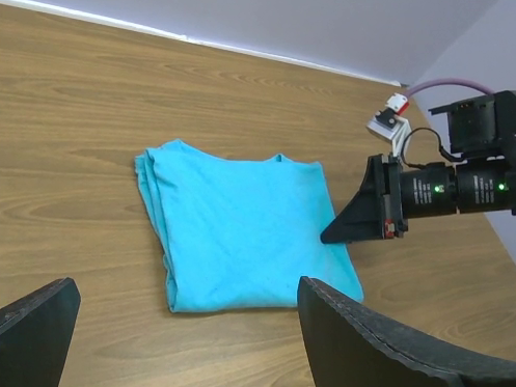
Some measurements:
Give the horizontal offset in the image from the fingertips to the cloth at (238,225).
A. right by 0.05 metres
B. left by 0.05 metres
A.
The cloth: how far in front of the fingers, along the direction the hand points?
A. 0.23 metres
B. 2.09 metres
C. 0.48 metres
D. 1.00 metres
A.
